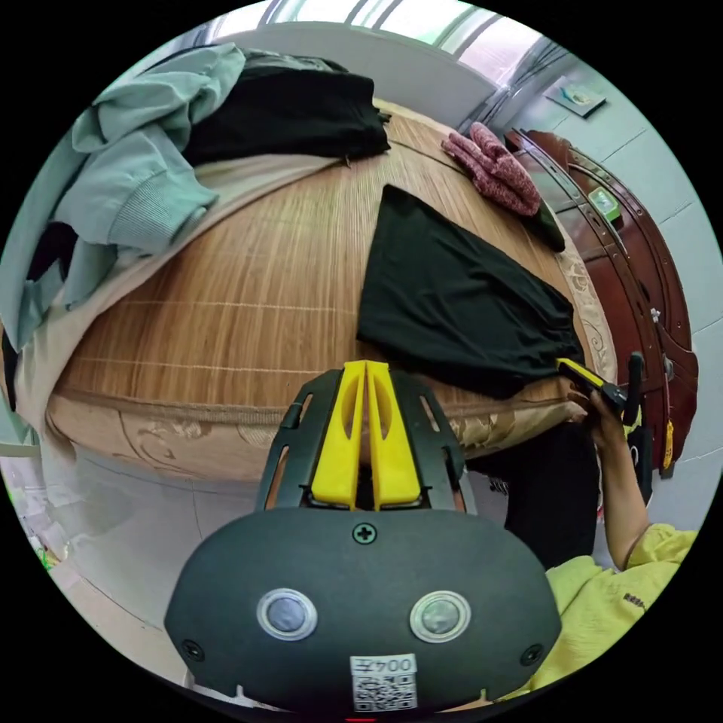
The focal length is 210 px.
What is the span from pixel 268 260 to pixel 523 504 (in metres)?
0.662

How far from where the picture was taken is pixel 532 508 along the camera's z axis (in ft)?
1.019

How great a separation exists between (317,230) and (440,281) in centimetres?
19.1

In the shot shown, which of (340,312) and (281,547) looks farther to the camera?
(340,312)

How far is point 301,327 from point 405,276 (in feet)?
0.517

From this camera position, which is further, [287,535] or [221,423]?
[221,423]

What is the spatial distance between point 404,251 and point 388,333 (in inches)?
5.91

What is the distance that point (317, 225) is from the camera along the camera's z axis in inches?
10.01

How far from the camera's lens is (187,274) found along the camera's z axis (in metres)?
0.179

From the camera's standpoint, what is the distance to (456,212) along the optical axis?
1.280 feet

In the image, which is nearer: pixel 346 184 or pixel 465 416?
pixel 465 416

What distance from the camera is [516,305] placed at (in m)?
0.344

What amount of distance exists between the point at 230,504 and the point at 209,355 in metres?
0.691

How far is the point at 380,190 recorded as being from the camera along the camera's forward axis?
325 mm

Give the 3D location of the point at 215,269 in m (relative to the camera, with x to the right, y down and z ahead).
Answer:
(-0.173, -0.112, 0.193)

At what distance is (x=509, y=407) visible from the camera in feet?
0.942

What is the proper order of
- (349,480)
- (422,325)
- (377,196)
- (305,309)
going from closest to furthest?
(349,480) → (305,309) → (422,325) → (377,196)

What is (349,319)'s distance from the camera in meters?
0.228

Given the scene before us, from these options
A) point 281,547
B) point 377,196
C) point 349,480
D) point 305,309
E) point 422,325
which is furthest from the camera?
point 377,196

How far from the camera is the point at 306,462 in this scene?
6.8 cm

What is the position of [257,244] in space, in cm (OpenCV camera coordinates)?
(-13.4, -15.2, 21.8)

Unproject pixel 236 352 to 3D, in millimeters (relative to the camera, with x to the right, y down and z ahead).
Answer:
(-124, -14, 182)

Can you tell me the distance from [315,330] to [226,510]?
758mm
